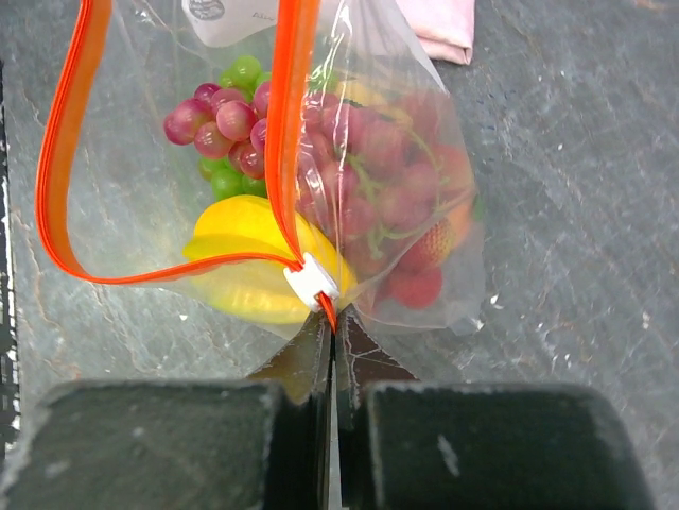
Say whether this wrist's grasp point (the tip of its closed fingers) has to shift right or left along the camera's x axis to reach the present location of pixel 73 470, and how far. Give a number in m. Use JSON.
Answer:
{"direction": "left", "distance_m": 0.018}

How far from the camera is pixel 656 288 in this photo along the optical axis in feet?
1.133

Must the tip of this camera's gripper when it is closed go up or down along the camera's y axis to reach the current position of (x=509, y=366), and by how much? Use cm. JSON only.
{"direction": "down", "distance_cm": 6.9}

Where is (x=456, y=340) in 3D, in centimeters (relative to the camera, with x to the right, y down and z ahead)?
(9.3, 6.6, 32.7)

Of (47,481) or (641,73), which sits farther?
(641,73)

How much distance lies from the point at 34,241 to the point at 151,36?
21.0 cm

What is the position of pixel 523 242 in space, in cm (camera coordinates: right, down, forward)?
(15.6, -1.2, 34.9)

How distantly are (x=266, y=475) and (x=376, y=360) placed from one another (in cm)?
5.9

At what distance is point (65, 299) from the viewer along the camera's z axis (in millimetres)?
319

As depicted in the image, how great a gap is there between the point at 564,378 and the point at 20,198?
463mm

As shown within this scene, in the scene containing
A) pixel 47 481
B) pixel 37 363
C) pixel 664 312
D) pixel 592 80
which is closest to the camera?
pixel 47 481

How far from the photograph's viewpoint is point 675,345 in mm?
334

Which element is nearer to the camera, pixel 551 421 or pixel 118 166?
pixel 551 421

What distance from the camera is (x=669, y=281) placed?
348 millimetres

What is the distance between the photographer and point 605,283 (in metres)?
0.344

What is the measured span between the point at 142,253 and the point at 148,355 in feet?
0.264

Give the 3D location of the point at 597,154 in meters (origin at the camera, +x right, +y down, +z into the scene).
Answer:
(0.235, -0.093, 0.373)

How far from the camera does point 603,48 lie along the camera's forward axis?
15.84 inches

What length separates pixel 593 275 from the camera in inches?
13.59

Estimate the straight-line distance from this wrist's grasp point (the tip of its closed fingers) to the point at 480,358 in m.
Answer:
0.217

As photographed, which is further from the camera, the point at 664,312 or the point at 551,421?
the point at 664,312

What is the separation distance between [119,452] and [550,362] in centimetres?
35.4

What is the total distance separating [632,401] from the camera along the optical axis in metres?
0.322

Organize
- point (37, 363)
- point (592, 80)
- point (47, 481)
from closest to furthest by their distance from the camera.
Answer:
point (47, 481), point (37, 363), point (592, 80)

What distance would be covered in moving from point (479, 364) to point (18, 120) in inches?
17.17

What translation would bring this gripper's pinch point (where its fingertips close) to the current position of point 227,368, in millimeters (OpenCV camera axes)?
(-83, 68, 163)

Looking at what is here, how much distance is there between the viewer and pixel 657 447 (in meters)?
0.315
